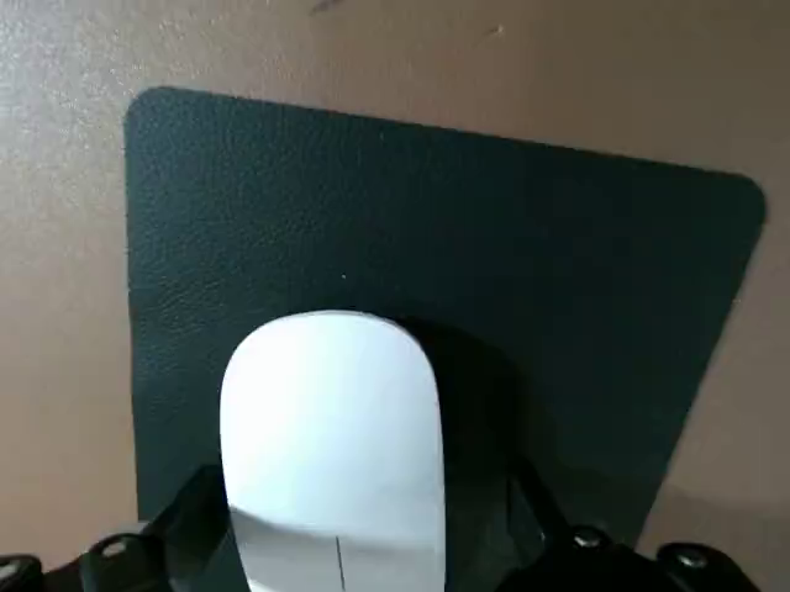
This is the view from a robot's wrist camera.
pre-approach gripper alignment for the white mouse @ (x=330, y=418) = 0.7 centimeters left, 3.1 centimeters up
